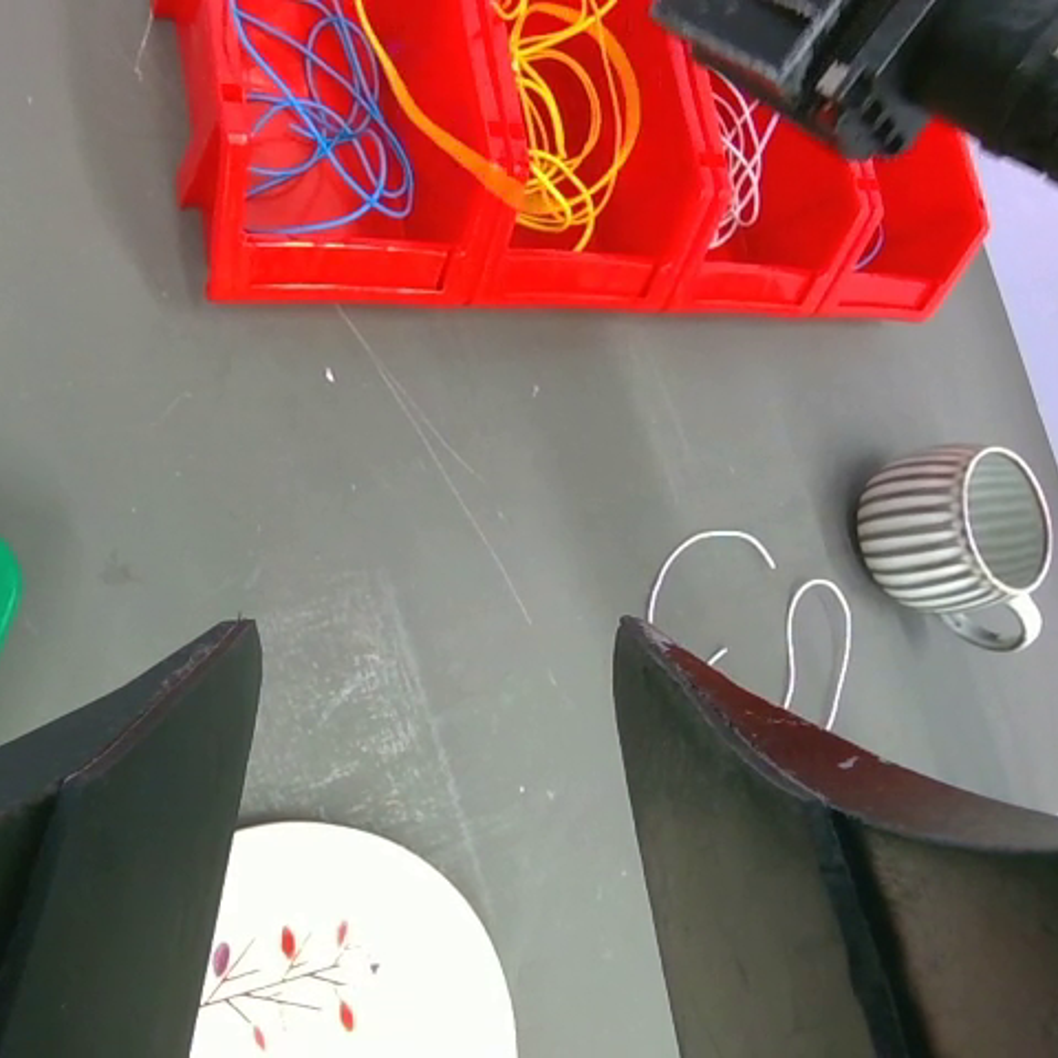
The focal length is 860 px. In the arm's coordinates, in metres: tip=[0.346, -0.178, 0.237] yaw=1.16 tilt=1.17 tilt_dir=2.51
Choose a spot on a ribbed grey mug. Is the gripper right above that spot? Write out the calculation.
Ribbed grey mug: at (955, 519)
Going straight down, the gripper lands at: (179, 698)
Error right in the image ~ 0.401 m
Error up in the image ~ 0.105 m
Image right, in the arm's axes = (cos(yaw), sin(yaw)) = (cos(1.16), sin(1.16)) = (0.399, 0.917)
Image up, in the arm's axes = (-sin(yaw), cos(yaw)) = (-0.917, 0.399)
Move = error right * image right + error up * image up = 0.401 * (0.399, 0.917) + 0.105 * (-0.917, 0.399) = (0.064, 0.410) m
Goal = tip + move = (0.346, -0.178) + (0.064, 0.410) = (0.410, 0.232) m
Length of the move = sqrt(0.064**2 + 0.410**2) = 0.415 m
Lined up (within 0.02 m)? 0.415 >= 0.02, so no
